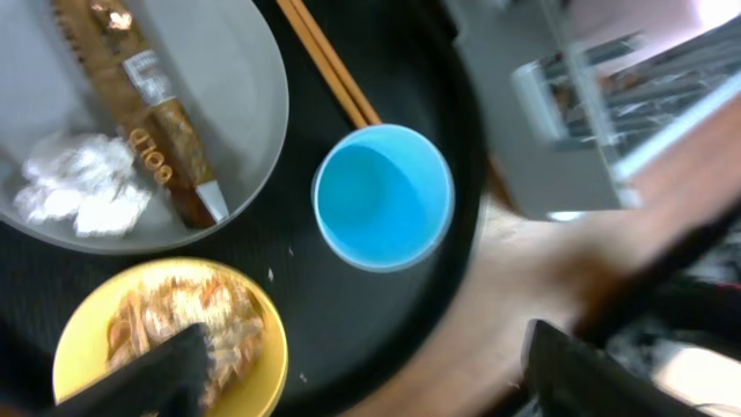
<question>If the gripper swept sideways toward the white tissue wad near x=80, y=190, which of its sides, left or right, would the gripper reach first, as seen from the camera?
1. left
2. right</question>
<answer>2</answer>
<question>A horizontal line sweeps up the photo from the bottom edge. Which of the gold-brown wrapper near x=146, y=104 or the white tissue wad near x=80, y=190 does it touch first?
1. the gold-brown wrapper
2. the white tissue wad</question>
<answer>2</answer>
